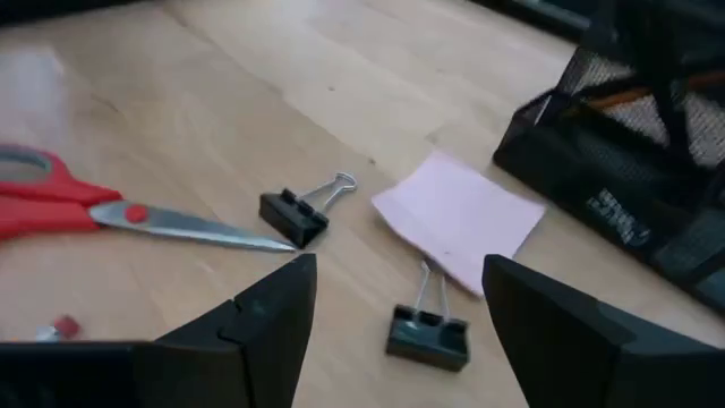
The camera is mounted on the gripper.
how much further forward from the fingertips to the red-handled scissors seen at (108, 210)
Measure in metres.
Close to 0.074 m.
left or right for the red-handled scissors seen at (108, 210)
Easy: left.
